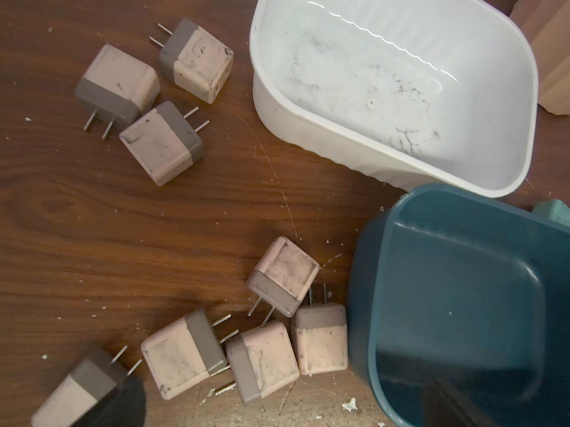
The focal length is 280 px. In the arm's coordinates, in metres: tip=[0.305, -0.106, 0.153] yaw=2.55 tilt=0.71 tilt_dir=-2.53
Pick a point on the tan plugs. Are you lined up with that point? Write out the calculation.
Tan plugs: pixel (181, 355)
Spot straight below the gripper: (229, 315)
Offset right in the picture ≈ -0.034 m
Offset up in the picture ≈ -0.019 m
Picture right, in the arm's axes = (cos(yaw), sin(yaw)) = (cos(2.55), sin(2.55)) = (-0.830, 0.558)
Picture up, in the arm's axes = (-sin(yaw), cos(yaw)) = (-0.558, -0.830)
Move = offset right * picture right + offset up * picture up = -0.034 * (-0.830, 0.558) + (-0.019) * (-0.558, -0.830) = (0.039, -0.003) m
New position = tip + move = (0.305, -0.106) + (0.039, -0.003) = (0.344, -0.109) m
Length of the move = sqrt(0.039^2 + (-0.003)^2) = 0.039 m
Lined up (within 0.02 m)? 0.039 >= 0.02, so no
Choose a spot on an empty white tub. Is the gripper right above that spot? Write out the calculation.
Empty white tub: pixel (304, 131)
Spot straight below the gripper: (229, 315)
Offset right in the picture ≈ 0.047 m
Offset up in the picture ≈ 0.129 m
Picture right, in the arm's axes = (cos(yaw), sin(yaw)) = (cos(2.55), sin(2.55)) = (-0.830, 0.558)
Picture up, in the arm's axes = (-sin(yaw), cos(yaw)) = (-0.558, -0.830)
Move = offset right * picture right + offset up * picture up = 0.047 * (-0.830, 0.558) + 0.129 * (-0.558, -0.830) = (-0.111, -0.081) m
New position = tip + move = (0.305, -0.106) + (-0.111, -0.081) = (0.194, -0.187) m
Length of the move = sqrt((-0.111)^2 + (-0.081)^2) = 0.137 m
Lined up (within 0.02 m)? 0.137 >= 0.02, so no
